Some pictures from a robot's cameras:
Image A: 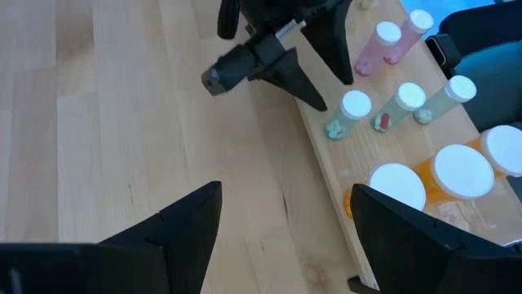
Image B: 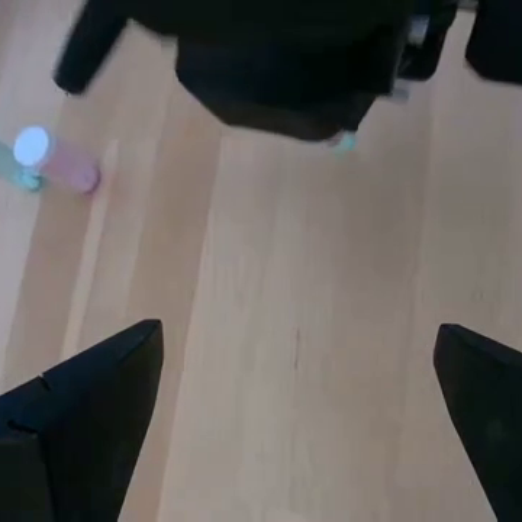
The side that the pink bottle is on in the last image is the left.
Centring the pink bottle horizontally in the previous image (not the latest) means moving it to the left.
